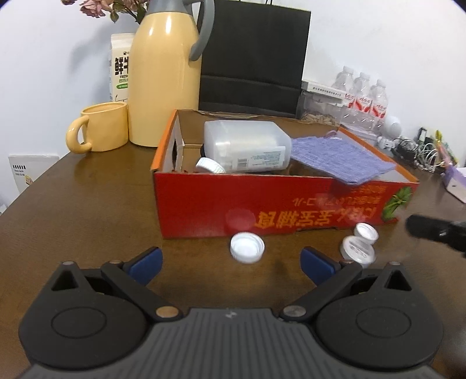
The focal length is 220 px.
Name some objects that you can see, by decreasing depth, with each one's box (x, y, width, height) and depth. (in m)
plastic water bottle: [343, 72, 29, 58]; 0.527 m
plastic water bottle: [369, 79, 19, 51]; 0.503 m
plastic water bottle: [328, 66, 26, 57]; 0.502 m
white milk carton: [109, 33, 26, 68]; 0.335 m
yellow mug: [66, 102, 62, 52]; 0.323 m
yellow thermos jug: [128, 0, 87, 147]; 0.281 m
white bottle cap: [354, 223, 25, 22]; 0.218 m
clear plastic container: [204, 120, 87, 53]; 0.204 m
white bottle cap: [196, 157, 30, 16]; 0.200 m
purple cloth: [291, 137, 105, 48]; 0.193 m
white bottle cap: [340, 236, 35, 32]; 0.193 m
white bottle cap: [230, 232, 35, 32]; 0.184 m
red cardboard box: [151, 110, 267, 128]; 0.174 m

